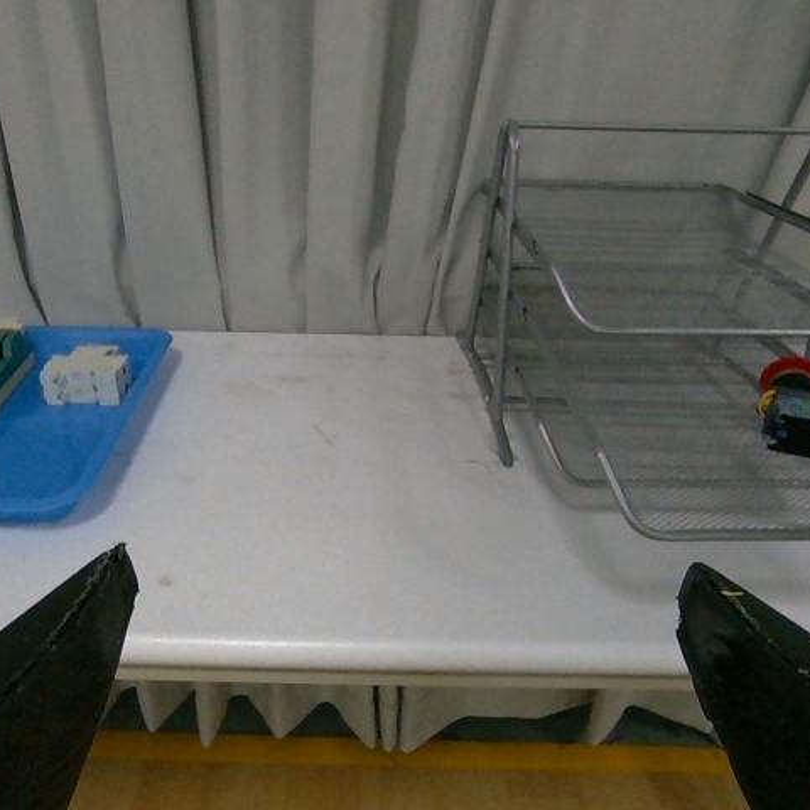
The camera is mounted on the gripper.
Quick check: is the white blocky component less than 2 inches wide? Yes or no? No
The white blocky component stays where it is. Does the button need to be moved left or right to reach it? Left
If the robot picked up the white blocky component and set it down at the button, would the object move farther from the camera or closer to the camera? Closer
